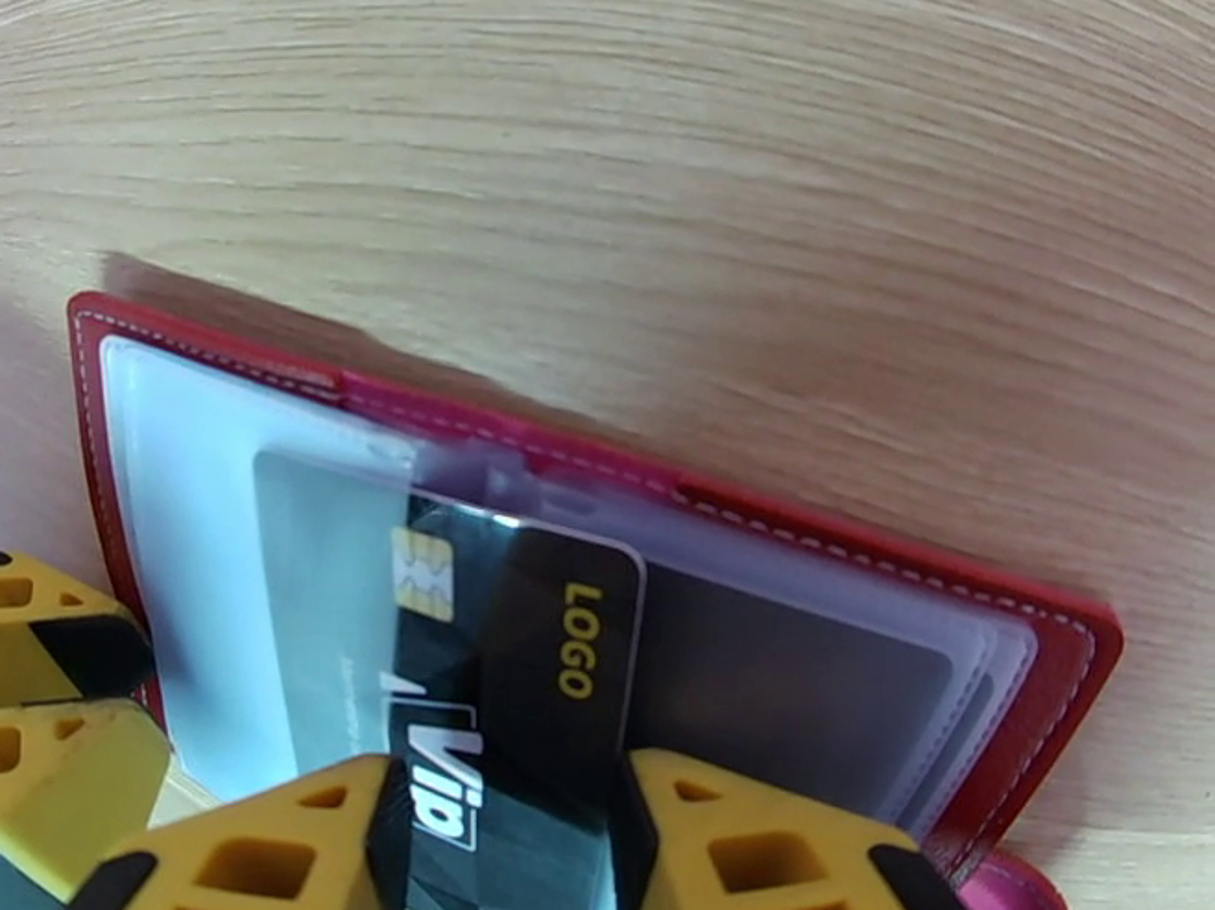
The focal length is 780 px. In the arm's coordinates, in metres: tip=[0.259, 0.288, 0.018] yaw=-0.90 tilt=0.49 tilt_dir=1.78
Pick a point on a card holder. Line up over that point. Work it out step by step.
Card holder: at (996, 658)
Spot straight below the gripper: (532, 772)
Offset right in the picture ≈ 0.053 m
Offset up in the picture ≈ 0.025 m
Picture right, in the arm's axes = (cos(yaw), sin(yaw)) = (cos(-0.90), sin(-0.90)) = (0.622, -0.783)
Picture up, in the arm's axes = (-sin(yaw), cos(yaw)) = (0.783, 0.622)
Move = offset right × picture right + offset up × picture up = 0.053 × (0.622, -0.783) + 0.025 × (0.783, 0.622) = (0.053, -0.026) m
Target = tip + move = (0.259, 0.288) + (0.053, -0.026) = (0.312, 0.262) m
Length of the move = √(0.053² + (-0.026)²) = 0.059 m
Already lined up (within 0.02 m)? 0.059 ≥ 0.02, so no
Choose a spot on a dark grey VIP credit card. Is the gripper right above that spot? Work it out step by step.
Dark grey VIP credit card: at (468, 628)
Spot straight below the gripper: (532, 772)
Offset right in the picture ≈ -0.008 m
Offset up in the picture ≈ 0.020 m
Picture right, in the arm's axes = (cos(yaw), sin(yaw)) = (cos(-0.90), sin(-0.90)) = (0.622, -0.783)
Picture up, in the arm's axes = (-sin(yaw), cos(yaw)) = (0.783, 0.622)
Move = offset right × picture right + offset up × picture up = -0.008 × (0.622, -0.783) + 0.020 × (0.783, 0.622) = (0.011, 0.019) m
Target = tip + move = (0.259, 0.288) + (0.011, 0.019) = (0.270, 0.307) m
Length of the move = √(0.011² + 0.019²) = 0.022 m
Lined up (within 0.02 m)? 0.022 ≥ 0.02, so no
